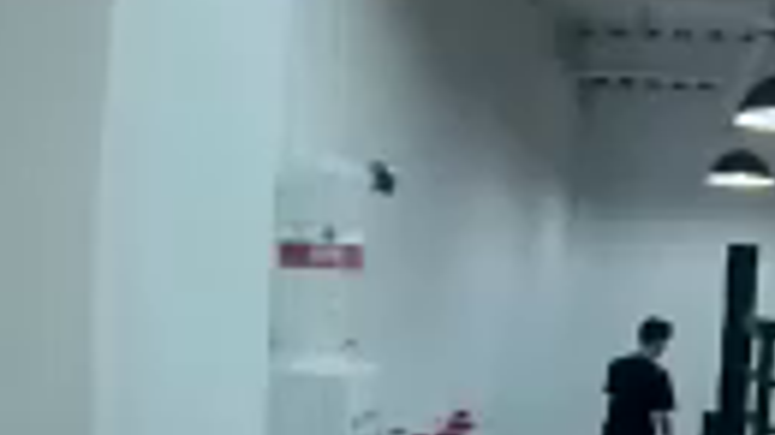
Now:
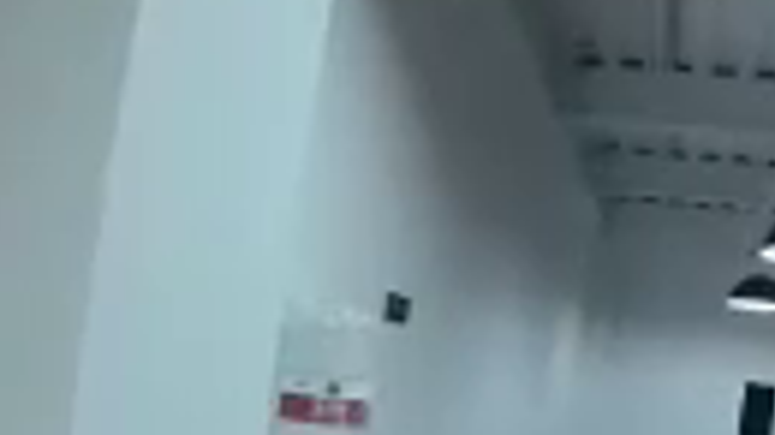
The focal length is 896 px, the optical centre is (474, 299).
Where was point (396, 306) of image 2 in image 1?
[383, 176]
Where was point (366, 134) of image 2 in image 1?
[342, 9]
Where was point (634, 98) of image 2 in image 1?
out of view
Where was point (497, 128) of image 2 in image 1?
[470, 8]
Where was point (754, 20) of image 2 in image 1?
out of view
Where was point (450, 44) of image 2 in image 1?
out of view
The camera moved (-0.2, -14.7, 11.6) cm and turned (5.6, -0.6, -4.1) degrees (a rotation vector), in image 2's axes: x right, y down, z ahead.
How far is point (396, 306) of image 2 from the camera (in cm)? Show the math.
Match in image 1: (383, 176)
Lens distortion: small
With the camera's turn undone = (383, 176) rotated by (-5.6, 0.6, 4.1) degrees = (399, 259)
Disparity in y = 259 - 306 = -47 px
Pixels from centre = 259 - 299 = -40 px
Depth = (focal length * move down - pixels from centre * move ahead) / disparity = (896 * (-14.7) - (-40) * 11.6) / (-47) = (-13171.2 - (-464)) / (-47) = -12707.2 / (-47) = 270.4 cm
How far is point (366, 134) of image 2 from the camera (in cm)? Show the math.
Match in image 1: (342, 9)
Lens distortion: too large to triangulate
Depth ~ 242.0 cm
